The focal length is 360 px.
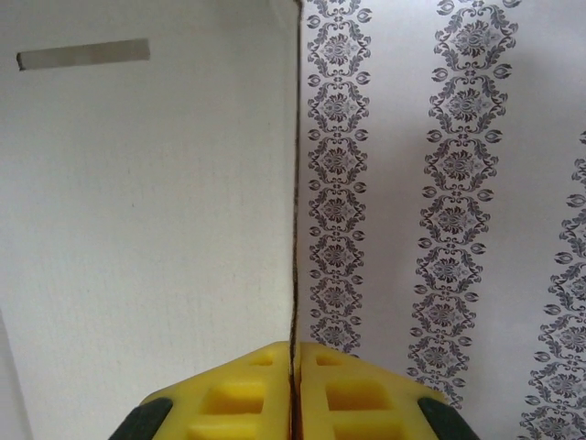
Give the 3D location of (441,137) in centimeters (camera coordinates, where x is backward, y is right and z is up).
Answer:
(-37.2, 15.4, 9.0)

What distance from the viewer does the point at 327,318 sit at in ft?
1.605

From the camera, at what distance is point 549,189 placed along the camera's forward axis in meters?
0.349

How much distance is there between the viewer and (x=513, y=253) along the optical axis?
1.242ft

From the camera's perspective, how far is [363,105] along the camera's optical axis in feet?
1.285

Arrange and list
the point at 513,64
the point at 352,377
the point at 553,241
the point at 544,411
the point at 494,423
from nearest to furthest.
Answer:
the point at 352,377 < the point at 513,64 < the point at 553,241 < the point at 544,411 < the point at 494,423

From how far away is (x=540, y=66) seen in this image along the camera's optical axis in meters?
0.324

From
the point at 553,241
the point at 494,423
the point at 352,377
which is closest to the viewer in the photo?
the point at 352,377

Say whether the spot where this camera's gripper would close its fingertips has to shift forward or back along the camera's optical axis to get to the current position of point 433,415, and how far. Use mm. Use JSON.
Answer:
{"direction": "back", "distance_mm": 35}

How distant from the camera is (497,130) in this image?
13.83 inches

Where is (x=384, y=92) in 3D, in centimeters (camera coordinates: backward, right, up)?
(-38.0, 9.6, 13.9)

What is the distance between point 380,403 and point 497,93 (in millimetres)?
365

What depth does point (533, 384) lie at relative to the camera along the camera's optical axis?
0.409 meters

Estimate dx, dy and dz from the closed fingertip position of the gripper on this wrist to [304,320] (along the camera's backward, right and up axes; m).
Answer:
(-0.410, 0.015, -0.099)

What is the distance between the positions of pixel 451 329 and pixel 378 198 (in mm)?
181

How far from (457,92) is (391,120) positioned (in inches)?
2.69

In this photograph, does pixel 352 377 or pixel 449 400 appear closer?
pixel 352 377

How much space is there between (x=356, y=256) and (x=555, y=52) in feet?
0.915

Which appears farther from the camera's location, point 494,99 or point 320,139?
point 320,139

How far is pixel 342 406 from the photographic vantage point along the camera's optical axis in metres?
0.073

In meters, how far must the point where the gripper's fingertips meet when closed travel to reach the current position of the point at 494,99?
0.354

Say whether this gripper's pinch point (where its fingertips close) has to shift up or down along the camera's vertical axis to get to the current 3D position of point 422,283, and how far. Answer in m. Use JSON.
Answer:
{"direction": "down", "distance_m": 0.035}

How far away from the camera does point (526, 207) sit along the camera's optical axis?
0.361m

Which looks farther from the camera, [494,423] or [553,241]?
[494,423]

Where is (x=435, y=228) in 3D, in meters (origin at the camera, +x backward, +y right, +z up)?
(-0.402, 0.159, -0.005)

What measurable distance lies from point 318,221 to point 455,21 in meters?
0.252

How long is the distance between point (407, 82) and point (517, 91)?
0.101 m
